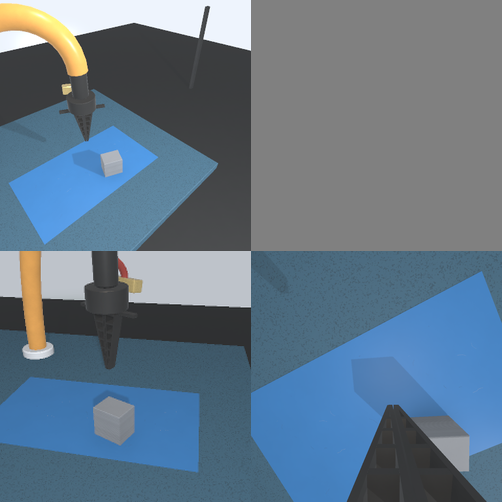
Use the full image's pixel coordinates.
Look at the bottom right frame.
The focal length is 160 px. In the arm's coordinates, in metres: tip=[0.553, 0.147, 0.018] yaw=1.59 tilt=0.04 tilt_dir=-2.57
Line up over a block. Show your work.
Block: pixel (447, 439)
Spot straight below the gripper: (389, 389)
Error right in the picture ~ 0.065 m
Error up in the picture ~ -0.044 m
Picture right, in the arm's axes = (cos(yaw), sin(yaw)) = (cos(1.59), sin(1.59)) = (-0.019, 1.000)
Picture up, in the arm's axes = (-sin(yaw), cos(yaw)) = (-1.000, -0.019)
Move = error right * picture right + error up * picture up = 0.065 * (-0.019, 1.000) + (-0.044) * (-1.000, -0.019) = (0.043, 0.066) m
Goal = tip + move = (0.553, 0.147) + (0.043, 0.066) = (0.596, 0.213) m
Distance to move = sqrt(0.043**2 + 0.066**2) = 0.079 m
Lined up before the move (within 0.02 m)? 0.079 >= 0.02, so no
